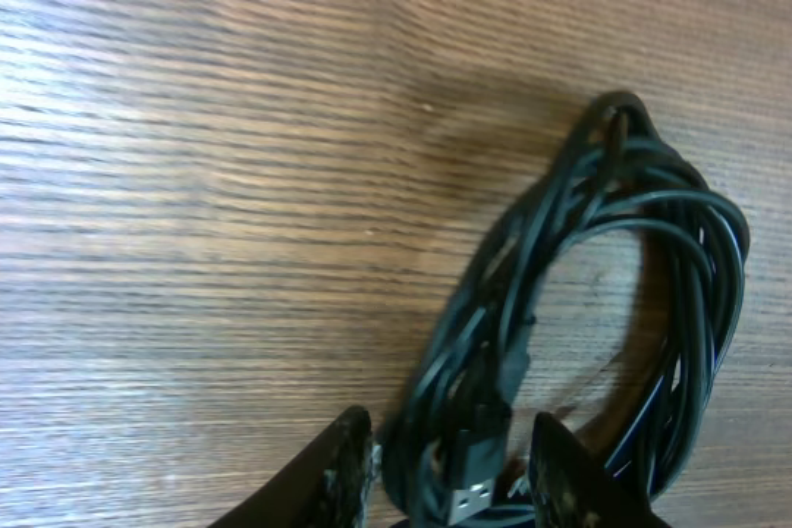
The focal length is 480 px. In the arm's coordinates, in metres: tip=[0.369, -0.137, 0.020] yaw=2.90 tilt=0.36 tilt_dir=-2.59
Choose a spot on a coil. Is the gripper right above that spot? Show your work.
Coil: at (676, 279)
Going straight down, the gripper lands at: (431, 388)
Offset right in the picture ~ 0.074 m
Offset up in the picture ~ 0.022 m
Picture right, in the arm's axes = (cos(yaw), sin(yaw)) = (cos(2.90), sin(2.90)) = (-0.971, 0.239)
Picture up, in the arm's axes = (-sin(yaw), cos(yaw)) = (-0.239, -0.971)
Move = offset right * picture right + offset up * picture up = 0.074 * (-0.971, 0.239) + 0.022 * (-0.239, -0.971) = (-0.077, -0.004) m
Goal = tip + move = (0.369, -0.137) + (-0.077, -0.004) = (0.292, -0.141) m
Distance to move = sqrt((-0.077)**2 + (-0.004)**2) = 0.077 m
Lined up (within 0.02 m)? 0.077 >= 0.02, so no
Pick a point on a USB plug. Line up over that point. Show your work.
USB plug: at (471, 496)
Going straight down, the gripper lands at: (431, 388)
Offset right in the picture ~ 0.008 m
Offset up in the picture ~ -0.023 m
Picture right, in the arm's axes = (cos(yaw), sin(yaw)) = (cos(2.90), sin(2.90)) = (-0.971, 0.239)
Picture up, in the arm's axes = (-sin(yaw), cos(yaw)) = (-0.239, -0.971)
Move = offset right * picture right + offset up * picture up = 0.008 * (-0.971, 0.239) + (-0.023) * (-0.239, -0.971) = (-0.002, 0.024) m
Goal = tip + move = (0.369, -0.137) + (-0.002, 0.024) = (0.367, -0.113) m
Distance to move = sqrt((-0.002)**2 + 0.024**2) = 0.024 m
Lined up to begin with (within 0.02 m)? 0.024 >= 0.02, so no
